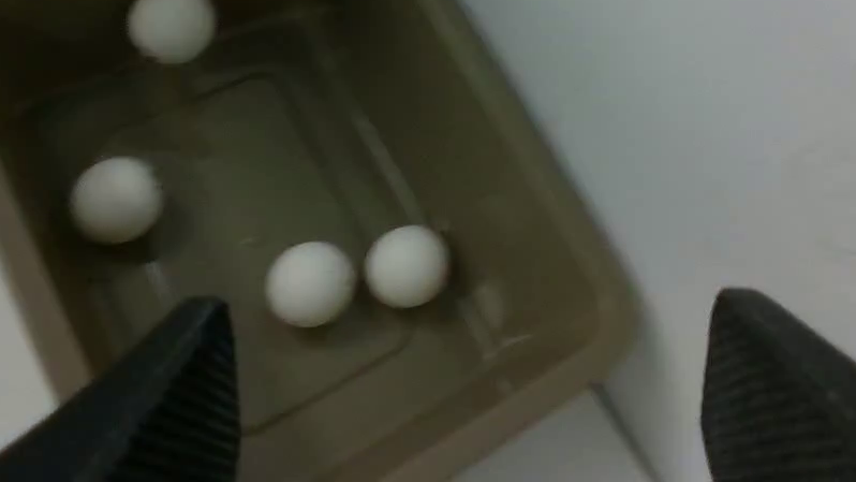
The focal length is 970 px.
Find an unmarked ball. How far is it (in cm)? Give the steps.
Pixel: (117, 195)
Edge pixels: (73, 218), (157, 182)
Size in pixels = √((157 - 73)² + (218 - 182)²) = 91 px
Physical size ≈ 4.2 cm
Depth = focal length × physical size / size in pixels = 970 × 4.2 / 91 = 44.8 cm
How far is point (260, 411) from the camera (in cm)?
47.1
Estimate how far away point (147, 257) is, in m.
0.49
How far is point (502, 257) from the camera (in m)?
0.51
